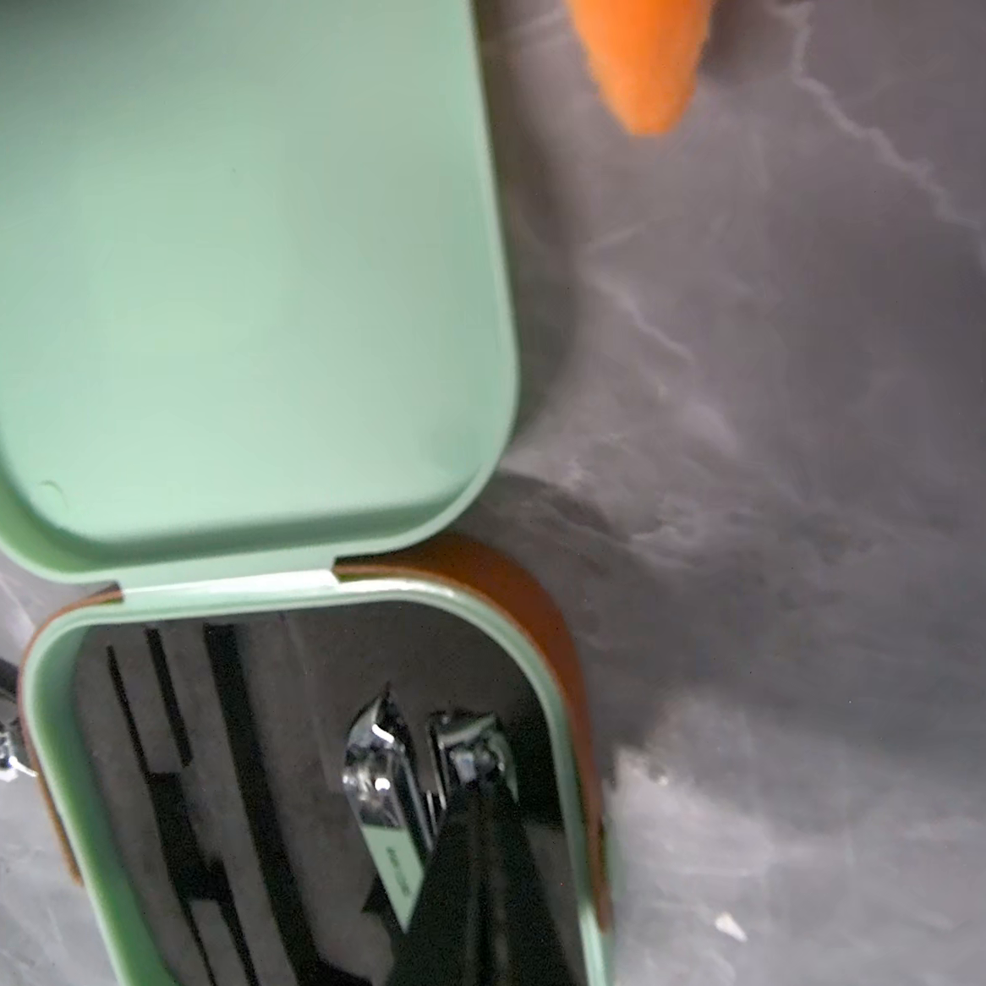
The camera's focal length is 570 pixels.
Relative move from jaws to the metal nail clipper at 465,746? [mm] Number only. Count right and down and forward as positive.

2, -7, 9

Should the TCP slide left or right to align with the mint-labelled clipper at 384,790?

left

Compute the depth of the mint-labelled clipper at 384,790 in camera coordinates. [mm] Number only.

104

